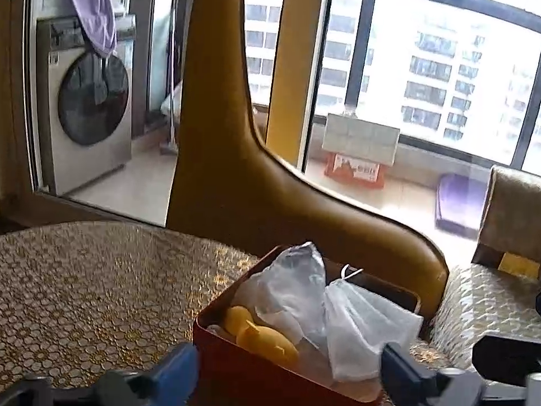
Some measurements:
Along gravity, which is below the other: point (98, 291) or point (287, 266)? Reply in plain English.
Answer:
The one that's lower is point (98, 291).
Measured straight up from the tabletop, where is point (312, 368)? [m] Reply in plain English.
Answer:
Point (312, 368) is 0.051 metres above the tabletop.
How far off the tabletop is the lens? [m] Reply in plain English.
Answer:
The lens's height over the tabletop is 0.319 metres.
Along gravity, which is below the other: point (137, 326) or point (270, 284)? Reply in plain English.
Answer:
The one that's lower is point (137, 326).
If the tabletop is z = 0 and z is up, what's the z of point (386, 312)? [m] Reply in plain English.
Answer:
Relative to the tabletop, the height of point (386, 312) is 0.093 metres.
